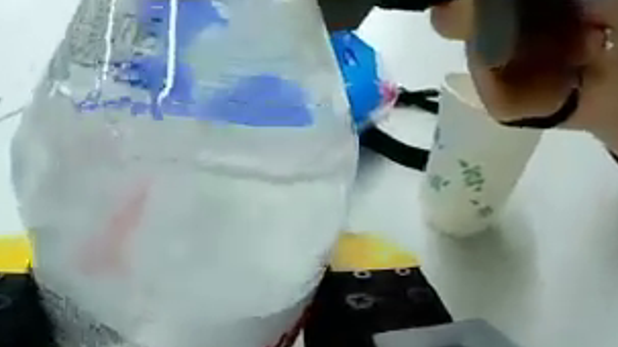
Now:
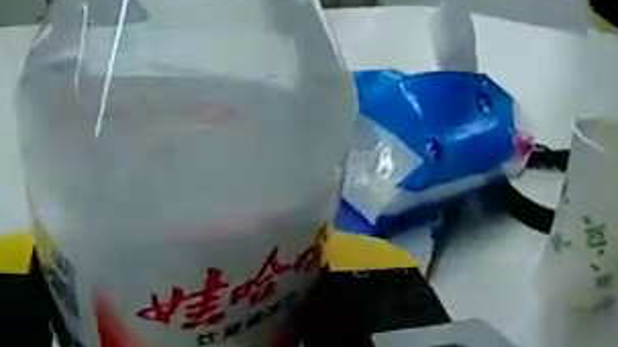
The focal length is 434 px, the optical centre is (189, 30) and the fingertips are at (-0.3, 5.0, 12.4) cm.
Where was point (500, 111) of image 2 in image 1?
[364, 62]
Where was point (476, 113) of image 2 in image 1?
[345, 68]
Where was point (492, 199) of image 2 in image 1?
[364, 142]
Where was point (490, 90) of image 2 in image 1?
[353, 44]
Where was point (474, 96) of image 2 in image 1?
[341, 52]
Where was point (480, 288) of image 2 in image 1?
[374, 226]
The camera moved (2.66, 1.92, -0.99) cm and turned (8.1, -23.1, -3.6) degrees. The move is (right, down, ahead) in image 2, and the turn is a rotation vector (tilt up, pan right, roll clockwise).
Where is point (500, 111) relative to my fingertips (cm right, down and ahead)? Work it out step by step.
Match in image 1: (364, 62)
Lens distortion: too large to triangulate
Depth by eye ≈ 22.2 cm
Right of the camera ≈ 19.9 cm
Down from the camera ≈ 5.2 cm
Offset = (right, down, depth) - fingertips = (19.9, 5.2, 22.2) - (-0.3, 5.0, 12.4) = (20.2, 0.2, 9.8) cm
Is that point where the fingertips would close? no
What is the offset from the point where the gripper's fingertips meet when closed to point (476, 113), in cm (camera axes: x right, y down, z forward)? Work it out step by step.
Match in image 1: (345, 68)
Lens distortion: too large to triangulate
Depth by eye ≈ 21.7 cm
Right of the camera ≈ 17.3 cm
Down from the camera ≈ 5.0 cm
Offset = (right, down, depth) - fingertips = (17.3, 5.0, 21.7) - (-0.3, 5.0, 12.4) = (17.6, 0.0, 9.3) cm
Is that point where the fingertips would close? no
